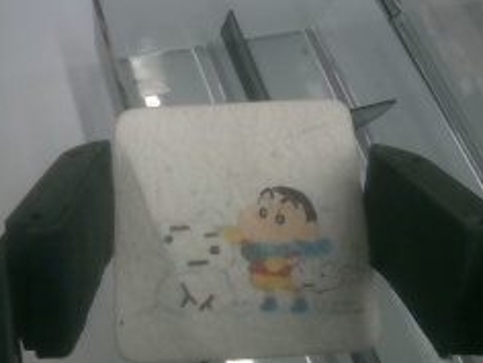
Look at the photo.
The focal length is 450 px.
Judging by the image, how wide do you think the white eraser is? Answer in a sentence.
I'd estimate 1.9 inches.
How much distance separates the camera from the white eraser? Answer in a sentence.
I'd estimate 3.3 inches.
